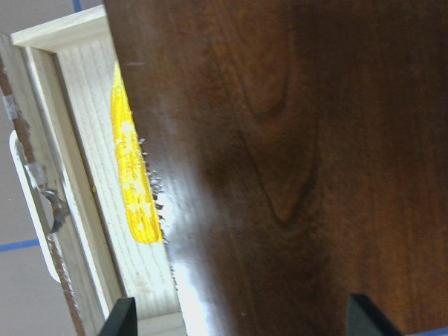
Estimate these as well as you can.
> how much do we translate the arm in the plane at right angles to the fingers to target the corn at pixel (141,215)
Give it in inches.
left by 3.2 in, then up by 0.2 in
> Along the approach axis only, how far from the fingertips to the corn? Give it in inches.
6.5 in
